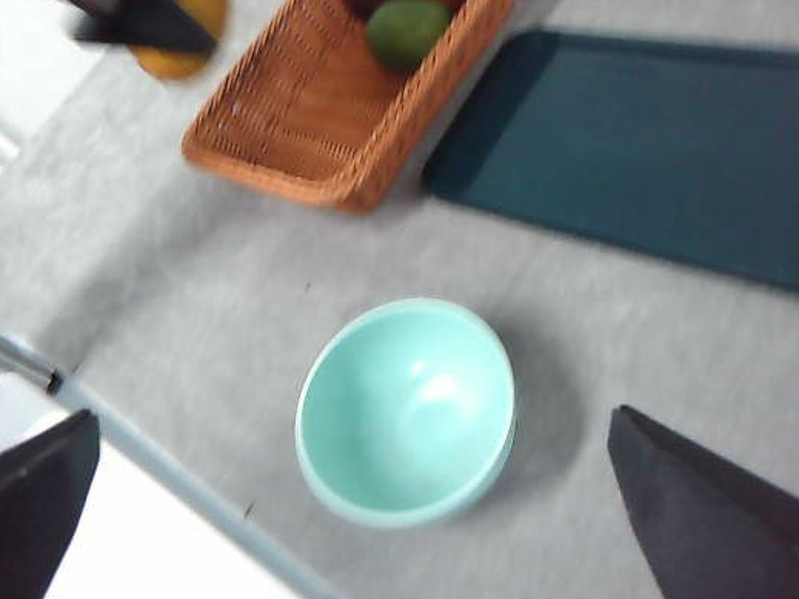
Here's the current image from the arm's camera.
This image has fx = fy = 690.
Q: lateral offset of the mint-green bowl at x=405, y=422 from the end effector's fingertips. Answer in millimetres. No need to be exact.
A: right by 30mm
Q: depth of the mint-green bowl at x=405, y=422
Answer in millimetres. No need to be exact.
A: 403mm
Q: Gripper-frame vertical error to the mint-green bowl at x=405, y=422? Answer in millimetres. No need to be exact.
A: down by 160mm
